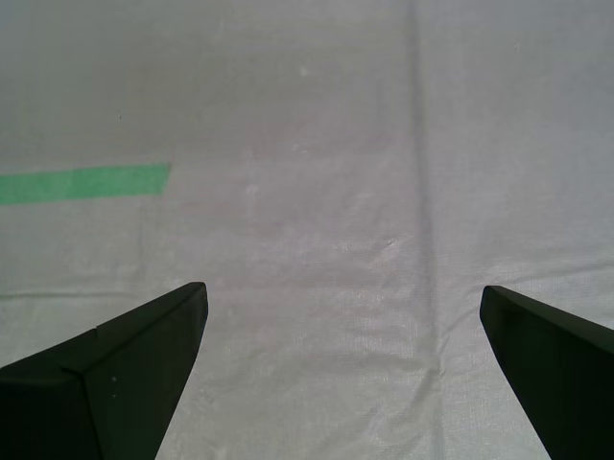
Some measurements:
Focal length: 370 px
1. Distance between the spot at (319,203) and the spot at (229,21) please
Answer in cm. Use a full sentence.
The distance from the spot at (319,203) to the spot at (229,21) is 13.1 cm.
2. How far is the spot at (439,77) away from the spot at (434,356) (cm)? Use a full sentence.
The spot at (439,77) and the spot at (434,356) sit about 18.5 cm from each other.
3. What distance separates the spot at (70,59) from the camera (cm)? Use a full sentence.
The camera's distance to the spot at (70,59) comes out to 23.3 cm.
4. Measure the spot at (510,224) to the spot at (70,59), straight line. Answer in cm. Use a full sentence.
The distance of the spot at (510,224) from the spot at (70,59) is about 30.5 cm.
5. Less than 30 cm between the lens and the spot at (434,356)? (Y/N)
Y.
